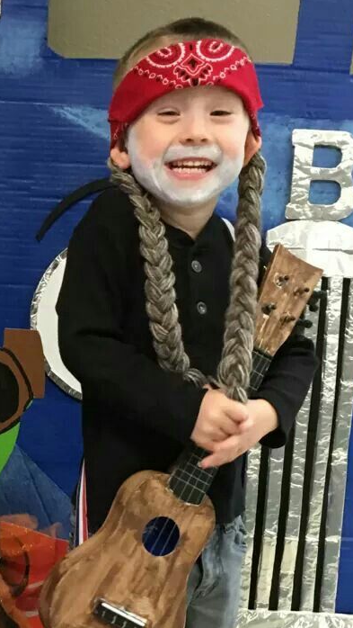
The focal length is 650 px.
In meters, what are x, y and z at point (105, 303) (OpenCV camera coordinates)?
(-0.09, -0.01, 0.83)

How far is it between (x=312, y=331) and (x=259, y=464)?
308 millimetres

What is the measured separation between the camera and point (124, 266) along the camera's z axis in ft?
2.79

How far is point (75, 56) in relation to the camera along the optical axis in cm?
129

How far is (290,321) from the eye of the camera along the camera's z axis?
2.97 feet

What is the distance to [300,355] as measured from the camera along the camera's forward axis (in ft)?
3.06

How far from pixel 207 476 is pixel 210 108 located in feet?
1.56

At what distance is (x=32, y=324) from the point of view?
1.35 metres

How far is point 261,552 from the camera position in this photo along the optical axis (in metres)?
1.41

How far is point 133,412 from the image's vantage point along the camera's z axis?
80cm

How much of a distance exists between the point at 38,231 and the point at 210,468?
697 millimetres

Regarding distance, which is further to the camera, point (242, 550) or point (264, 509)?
point (264, 509)

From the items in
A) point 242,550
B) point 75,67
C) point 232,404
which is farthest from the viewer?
point 75,67

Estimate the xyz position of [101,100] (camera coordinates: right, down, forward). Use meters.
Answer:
(-0.15, -0.43, 1.31)

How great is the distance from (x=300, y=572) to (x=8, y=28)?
1290 millimetres

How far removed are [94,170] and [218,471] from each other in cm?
70

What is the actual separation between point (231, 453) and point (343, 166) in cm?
76

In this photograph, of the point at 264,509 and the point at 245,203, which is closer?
the point at 245,203

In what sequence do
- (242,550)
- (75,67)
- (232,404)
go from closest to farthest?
(232,404), (242,550), (75,67)

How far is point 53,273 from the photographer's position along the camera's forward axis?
134 cm

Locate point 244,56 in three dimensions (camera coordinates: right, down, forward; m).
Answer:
(0.09, -0.34, 0.86)

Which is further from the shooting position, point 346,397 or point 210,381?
point 346,397

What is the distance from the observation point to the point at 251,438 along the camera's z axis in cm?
83
